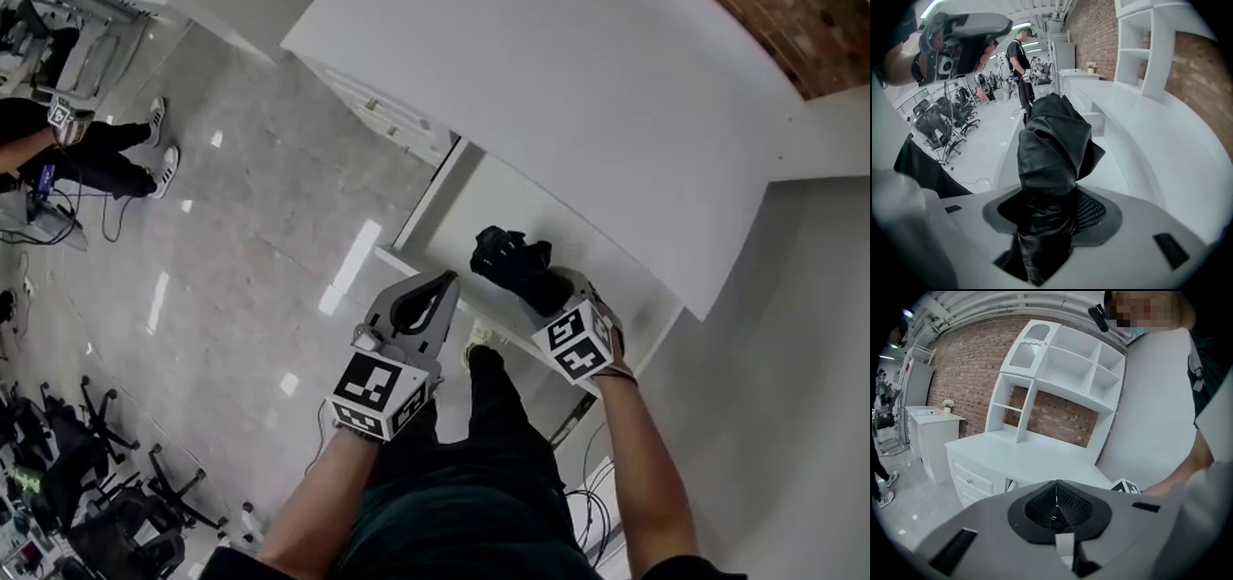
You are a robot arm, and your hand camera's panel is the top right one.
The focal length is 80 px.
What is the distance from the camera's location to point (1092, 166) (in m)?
0.103

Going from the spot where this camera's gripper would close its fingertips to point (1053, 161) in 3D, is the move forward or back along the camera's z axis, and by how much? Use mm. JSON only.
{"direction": "back", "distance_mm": 24}

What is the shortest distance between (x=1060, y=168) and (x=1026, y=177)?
3.5cm

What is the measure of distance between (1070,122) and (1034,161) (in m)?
0.058

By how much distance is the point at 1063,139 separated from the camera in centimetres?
9.1

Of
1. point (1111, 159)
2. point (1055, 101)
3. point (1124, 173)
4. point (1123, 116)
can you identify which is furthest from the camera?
point (1111, 159)

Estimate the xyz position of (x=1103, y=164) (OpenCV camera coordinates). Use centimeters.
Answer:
(15.7, 6.9, 24.7)

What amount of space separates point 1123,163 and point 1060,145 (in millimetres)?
254

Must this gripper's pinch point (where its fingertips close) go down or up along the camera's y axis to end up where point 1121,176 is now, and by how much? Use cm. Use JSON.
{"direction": "down", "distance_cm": 5.2}

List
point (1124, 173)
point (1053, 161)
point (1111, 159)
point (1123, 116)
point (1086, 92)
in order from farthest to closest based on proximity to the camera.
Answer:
point (1086, 92)
point (1111, 159)
point (1124, 173)
point (1123, 116)
point (1053, 161)

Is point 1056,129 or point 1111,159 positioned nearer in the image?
point 1056,129

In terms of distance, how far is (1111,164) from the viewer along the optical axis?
0.244m

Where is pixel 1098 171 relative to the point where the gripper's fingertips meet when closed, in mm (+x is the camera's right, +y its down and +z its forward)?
(142, 35, 128)

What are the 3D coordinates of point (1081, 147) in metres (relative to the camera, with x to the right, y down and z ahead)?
(0.030, 0.005, 0.093)

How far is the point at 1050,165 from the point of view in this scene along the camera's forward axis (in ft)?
0.265

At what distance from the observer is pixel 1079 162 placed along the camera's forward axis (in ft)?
0.304

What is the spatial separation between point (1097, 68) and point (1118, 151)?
1533mm

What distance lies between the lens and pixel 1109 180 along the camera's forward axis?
215 mm

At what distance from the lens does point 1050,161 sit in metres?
0.082

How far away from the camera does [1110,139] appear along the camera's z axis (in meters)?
0.275

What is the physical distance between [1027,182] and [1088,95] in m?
0.344

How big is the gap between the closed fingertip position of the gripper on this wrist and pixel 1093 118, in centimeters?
27.2

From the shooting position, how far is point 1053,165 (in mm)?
81

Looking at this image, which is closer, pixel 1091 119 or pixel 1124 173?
pixel 1124 173

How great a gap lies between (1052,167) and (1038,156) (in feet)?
0.057

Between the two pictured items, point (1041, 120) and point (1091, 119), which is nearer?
point (1041, 120)

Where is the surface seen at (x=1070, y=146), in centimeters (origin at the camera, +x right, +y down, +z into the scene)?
(1.7, 0.3, 9.1)
